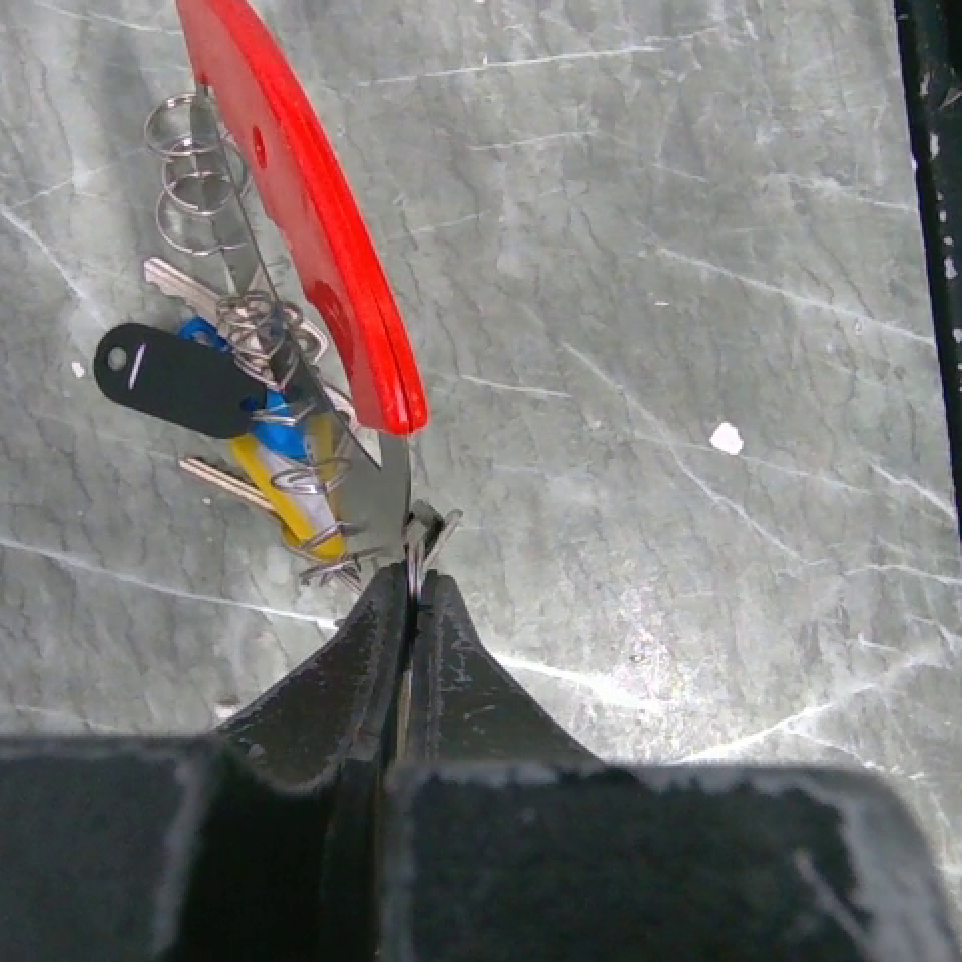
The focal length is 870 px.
the black tag at pixel (167, 375) tip-to-tip length: 4.5 centimetres.
the red handle at pixel (267, 115) camera range: 13.2 centimetres.
true width of the black tag at pixel (167, 375): 2.2 centimetres.
direct distance the black tag at pixel (167, 375)–the red handle at pixel (267, 115): 10.7 centimetres.
the black tag at pixel (167, 375) distance from viewpoint: 22.4 centimetres.
